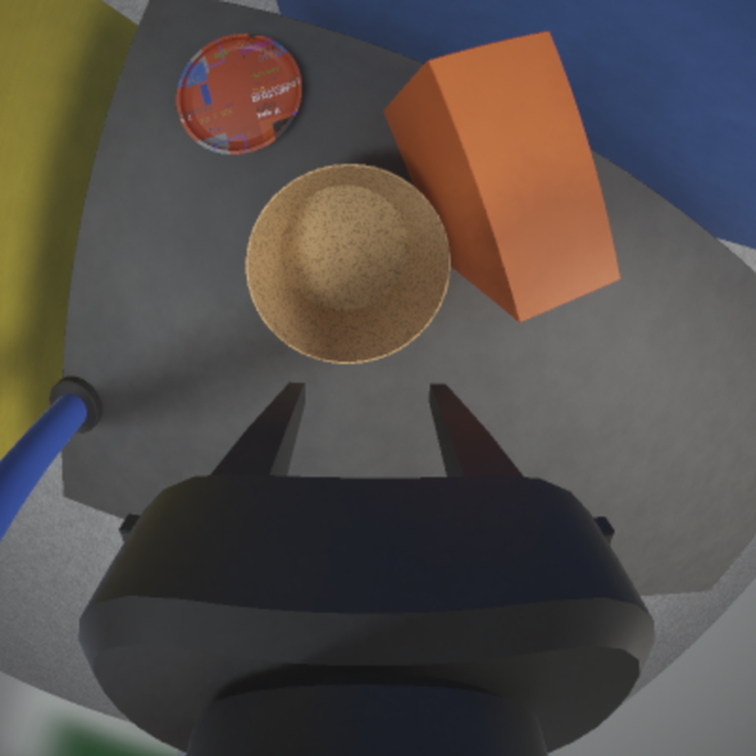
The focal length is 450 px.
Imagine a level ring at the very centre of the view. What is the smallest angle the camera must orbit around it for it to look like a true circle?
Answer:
26 deg.
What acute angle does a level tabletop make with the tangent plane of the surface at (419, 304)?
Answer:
80 deg.
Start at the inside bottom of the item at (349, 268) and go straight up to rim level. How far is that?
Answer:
12 centimeters.
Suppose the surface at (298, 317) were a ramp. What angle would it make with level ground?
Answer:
80 deg.
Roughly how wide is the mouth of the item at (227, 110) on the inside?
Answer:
14 centimeters.
